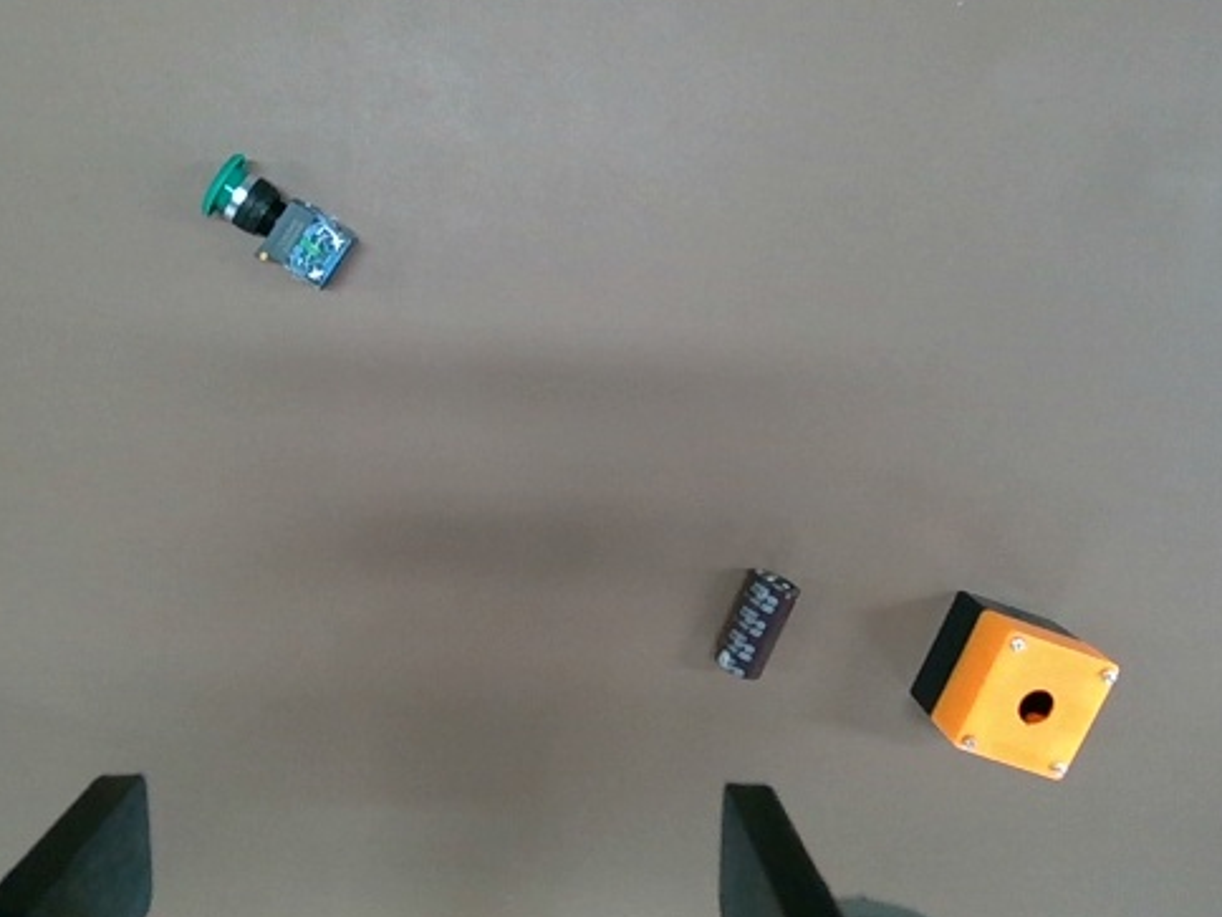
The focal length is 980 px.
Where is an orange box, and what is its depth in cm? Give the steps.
Pixel: (1011, 685)
Edge pixels: (980, 754), (1044, 620)
Apparent size = √((1044 − 980)² + (754 − 620)²) = 148 px
Actual size ≈ 8.7 cm
Depth = focal length × actual size / apparent size = 980 × 8.7 / 148 = 57.6 cm
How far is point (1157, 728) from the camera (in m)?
0.630
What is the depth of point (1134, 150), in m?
0.545
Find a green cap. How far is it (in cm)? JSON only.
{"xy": [236, 170], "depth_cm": 51.3}
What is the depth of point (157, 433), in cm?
57.1
